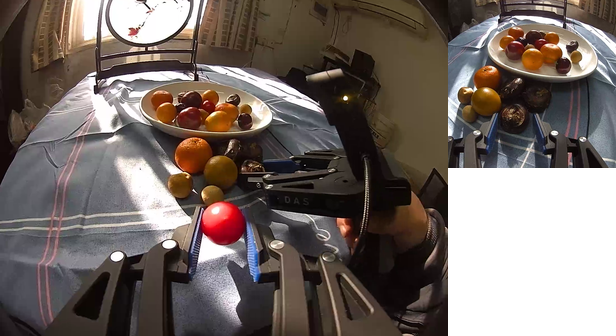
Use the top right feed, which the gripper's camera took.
1. Is the white oval plate at (586, 67) located more distant from the camera compared to point (541, 7)?
No
2. Is point (566, 104) located more distant from the camera compared to the yellow-green citrus at (485, 101)?
Yes
3. Is the dark brown wrinkled fruit at (514, 118) located more distant from the camera compared to point (564, 97)?
No
4. Is point (547, 29) located more distant from the camera compared to point (493, 106)?
Yes
5. Is point (481, 116) located more distant from the camera compared to point (541, 24)?
No
6. How far apart, point to point, are point (481, 116) and the white oval plate at (586, 67)? Use inches.
About 8.2 in
7. What is the true 3D distance from the yellow-green citrus at (485, 101) to the dark brown wrinkled fruit at (514, 118)? Use inches.
About 1.6 in
